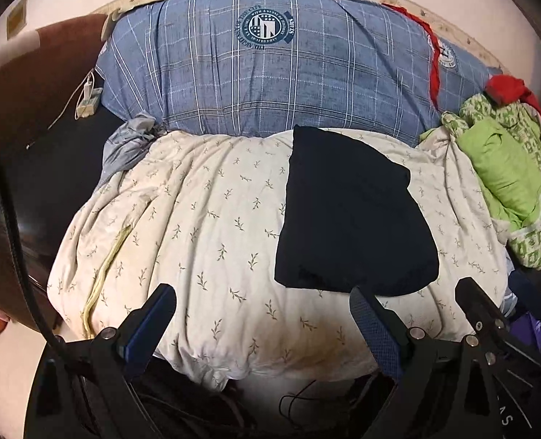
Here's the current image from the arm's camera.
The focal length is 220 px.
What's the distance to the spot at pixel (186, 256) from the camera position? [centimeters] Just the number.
30.8
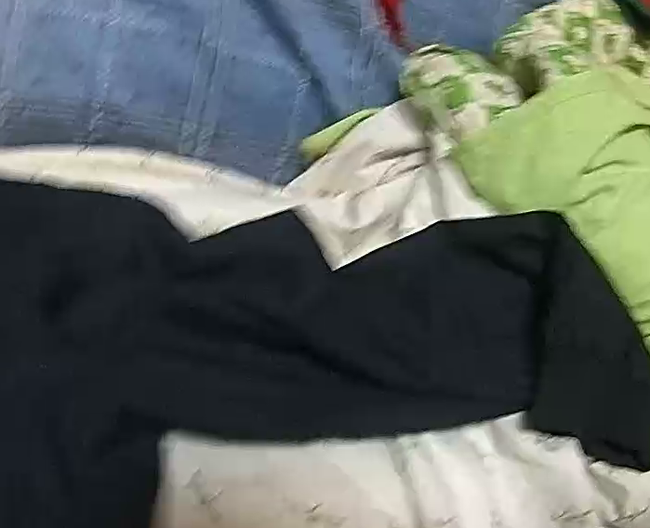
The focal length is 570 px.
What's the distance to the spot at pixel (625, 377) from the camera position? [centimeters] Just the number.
31.2
